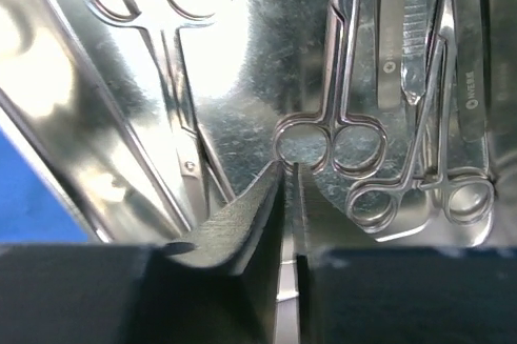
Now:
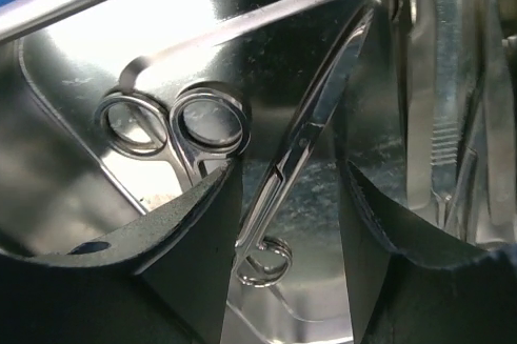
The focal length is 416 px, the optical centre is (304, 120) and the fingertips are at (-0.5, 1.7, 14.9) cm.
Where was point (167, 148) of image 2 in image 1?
[145, 15]
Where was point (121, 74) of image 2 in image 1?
out of view
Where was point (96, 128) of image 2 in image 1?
out of view
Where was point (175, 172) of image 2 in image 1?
[151, 42]
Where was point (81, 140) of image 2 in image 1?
[58, 2]
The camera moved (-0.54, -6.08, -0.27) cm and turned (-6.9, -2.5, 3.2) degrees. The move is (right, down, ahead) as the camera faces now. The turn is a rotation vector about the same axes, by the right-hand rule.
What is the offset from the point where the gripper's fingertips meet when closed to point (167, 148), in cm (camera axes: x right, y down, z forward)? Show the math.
Match in image 1: (145, 15)
Lens distortion: small
Corrected for the turn = (145, 15) rotated by (6.9, 2.5, -3.2) degrees = (153, -29)
Parallax in y = -29 - 148 = -177 px
Pixels from centre = -29 - 120 = -149 px
Depth = (focal length * move down - pixels from centre * move ahead) / parallax = (416 * (-6.08) - (-149) * (-0.27)) / (-177) = (-2529.28 - 40.23) / (-177) = -2569.51 / (-177) = 14.5 cm
Right of the camera = (x - centre x) * depth / focal length = (167 - 304) * 14.5 / 416 = -4.8 cm
Down from the camera = (y - centre y) * depth / focal length = (148 - 120) * 14.5 / 416 = 1.0 cm
From the fingertips = (right, down, depth) - fingertips = (-4.8, 1.0, 14.5) - (-0.5, 1.7, 14.9) = (-4.3, -0.7, -0.4) cm
Between the fingers? maybe
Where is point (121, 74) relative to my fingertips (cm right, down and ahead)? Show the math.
Match in image 1: out of view, so can't triangulate
Depth by eye: about 13.0 cm
Right of the camera = (x - centre x) * depth / focal length = (121 - 304) * 13.0 / 416 = -5.7 cm
Down from the camera = (y - centre y) * depth / focal length = (74 - 120) * 13.0 / 416 = -1.4 cm
From the fingertips = (right, down, depth) - fingertips = (-5.7, -1.4, 13.0) - (-0.5, 1.7, 14.9) = (-5.2, -3.1, -1.9) cm
Between the fingers? no
